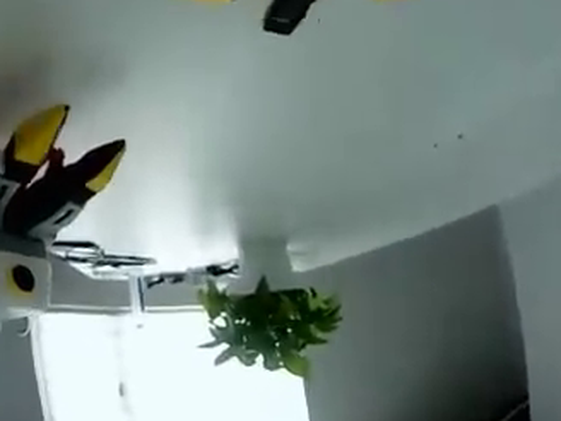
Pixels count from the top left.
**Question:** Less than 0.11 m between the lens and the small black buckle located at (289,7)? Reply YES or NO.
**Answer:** NO

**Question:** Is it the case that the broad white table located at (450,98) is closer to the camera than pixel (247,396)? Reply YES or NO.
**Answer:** YES

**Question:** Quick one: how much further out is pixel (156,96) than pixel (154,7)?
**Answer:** 0.088 m

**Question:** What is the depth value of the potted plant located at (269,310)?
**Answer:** 0.846 m

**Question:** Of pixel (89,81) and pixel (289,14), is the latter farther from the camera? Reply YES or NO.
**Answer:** NO

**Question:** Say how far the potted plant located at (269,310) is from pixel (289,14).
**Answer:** 0.747 m

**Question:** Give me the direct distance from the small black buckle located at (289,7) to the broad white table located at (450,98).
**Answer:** 0.202 m

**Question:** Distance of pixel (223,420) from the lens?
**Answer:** 2.098 m

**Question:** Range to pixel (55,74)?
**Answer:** 0.214 m

